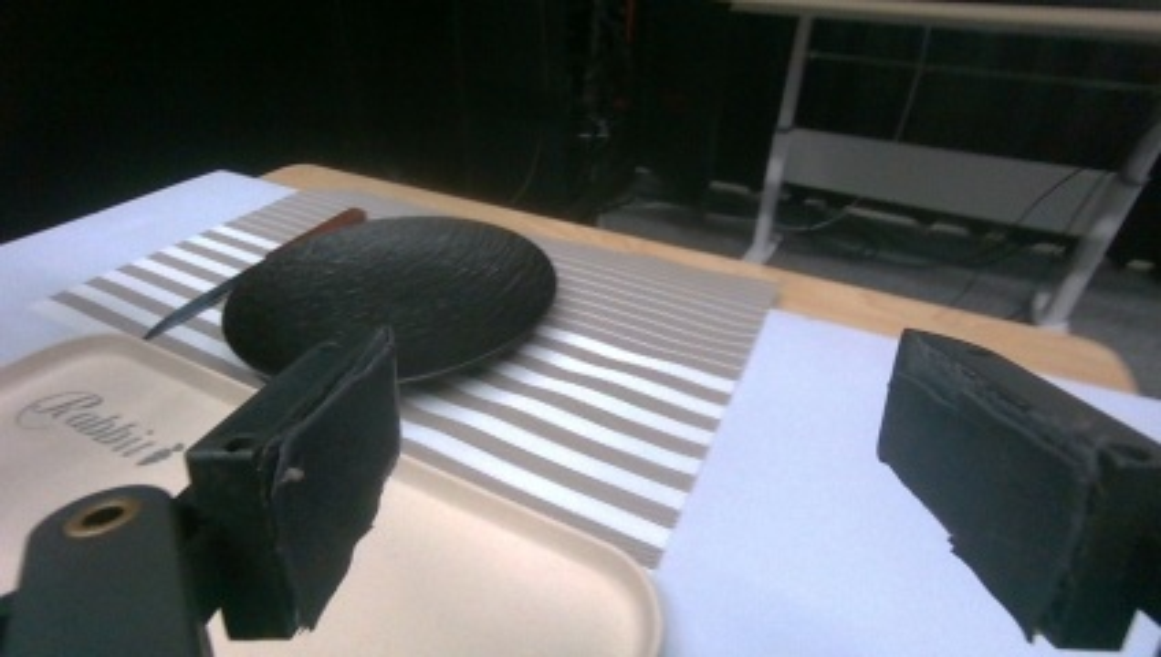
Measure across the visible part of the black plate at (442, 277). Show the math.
Actual size ~ 20.3 cm
Edge pixels: (231, 298), (551, 298)
Apparent size = 551 - 231 = 320 px
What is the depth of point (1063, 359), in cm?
40.1
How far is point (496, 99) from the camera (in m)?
1.575
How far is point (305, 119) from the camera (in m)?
1.263
